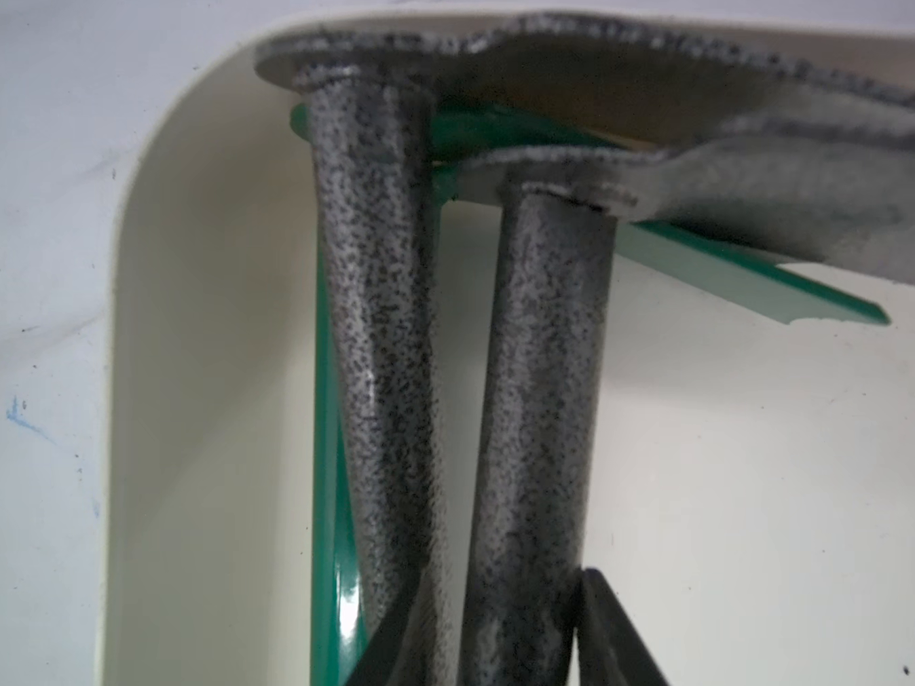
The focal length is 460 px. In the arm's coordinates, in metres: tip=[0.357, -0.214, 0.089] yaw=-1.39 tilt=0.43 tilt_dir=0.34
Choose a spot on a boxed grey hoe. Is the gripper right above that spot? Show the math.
Boxed grey hoe: at (539, 380)
Where the gripper would land: (496, 469)
Error right in the picture ≈ 0.012 m
Error up in the picture ≈ 0.043 m
Picture right, in the arm's axes = (cos(yaw), sin(yaw)) = (cos(-1.39), sin(-1.39)) = (0.180, -0.984)
Picture up, in the arm's axes = (-sin(yaw), cos(yaw)) = (0.984, 0.180)
Move = error right × picture right + error up × picture up = 0.012 × (0.180, -0.984) + 0.043 × (0.984, 0.180) = (0.044, -0.004) m
Target = tip + move = (0.357, -0.214) + (0.044, -0.004) = (0.401, -0.218) m
Length of the move = √(0.044² + (-0.004)²) = 0.044 m
Lined up (within 0.02 m)? 0.044 ≥ 0.02, so no
